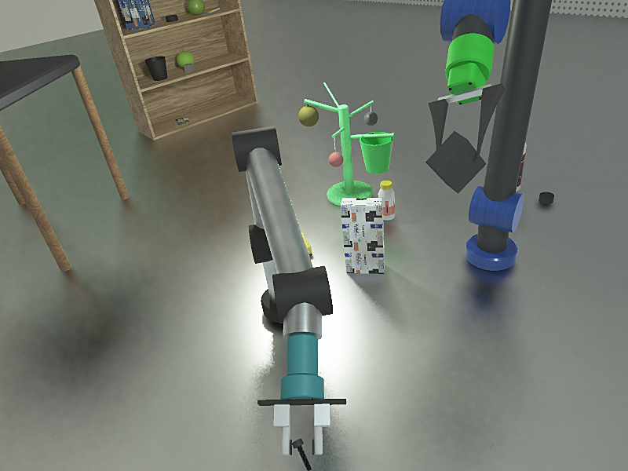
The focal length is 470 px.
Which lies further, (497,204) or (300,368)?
(497,204)

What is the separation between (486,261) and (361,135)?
1.565ft

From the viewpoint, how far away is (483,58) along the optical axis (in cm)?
76.0

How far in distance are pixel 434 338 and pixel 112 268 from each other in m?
0.844

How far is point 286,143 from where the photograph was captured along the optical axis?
182.7 cm

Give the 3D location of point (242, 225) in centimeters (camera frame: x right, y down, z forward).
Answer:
(-20.7, -2.8, 136.7)

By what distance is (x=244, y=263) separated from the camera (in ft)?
3.989

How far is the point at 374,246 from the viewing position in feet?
3.540

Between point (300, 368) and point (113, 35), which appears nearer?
point (300, 368)

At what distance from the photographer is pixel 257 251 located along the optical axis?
922 millimetres

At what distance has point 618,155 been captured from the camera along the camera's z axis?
4.800 feet

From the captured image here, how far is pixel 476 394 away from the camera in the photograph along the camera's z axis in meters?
0.826

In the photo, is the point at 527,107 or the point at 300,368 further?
the point at 527,107

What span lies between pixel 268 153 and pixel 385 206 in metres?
0.483

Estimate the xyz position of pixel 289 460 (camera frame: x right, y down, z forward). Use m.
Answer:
(-0.040, 0.361, 0.763)

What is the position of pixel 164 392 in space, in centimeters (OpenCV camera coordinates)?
(-28.5, 29.8, 90.4)

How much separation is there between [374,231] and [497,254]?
287mm

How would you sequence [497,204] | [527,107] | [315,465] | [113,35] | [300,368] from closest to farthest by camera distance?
[300,368] < [315,465] < [527,107] < [497,204] < [113,35]

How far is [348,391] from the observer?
86.0cm

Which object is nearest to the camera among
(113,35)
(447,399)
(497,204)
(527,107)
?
(447,399)

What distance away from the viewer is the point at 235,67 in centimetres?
226.4

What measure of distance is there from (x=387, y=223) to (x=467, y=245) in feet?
0.802

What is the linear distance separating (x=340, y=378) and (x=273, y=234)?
305 mm
